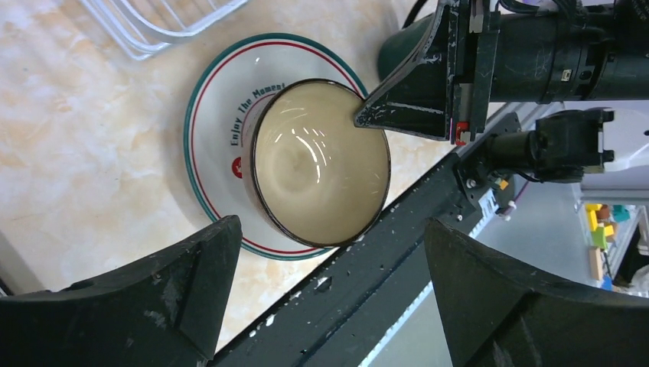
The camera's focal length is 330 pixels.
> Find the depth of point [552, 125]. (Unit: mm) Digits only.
409
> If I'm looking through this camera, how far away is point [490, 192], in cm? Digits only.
51.7
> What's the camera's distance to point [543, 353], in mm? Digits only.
65
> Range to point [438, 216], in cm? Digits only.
43.9
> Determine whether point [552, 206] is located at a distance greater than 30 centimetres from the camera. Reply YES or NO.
YES
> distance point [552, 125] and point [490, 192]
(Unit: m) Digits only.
0.140
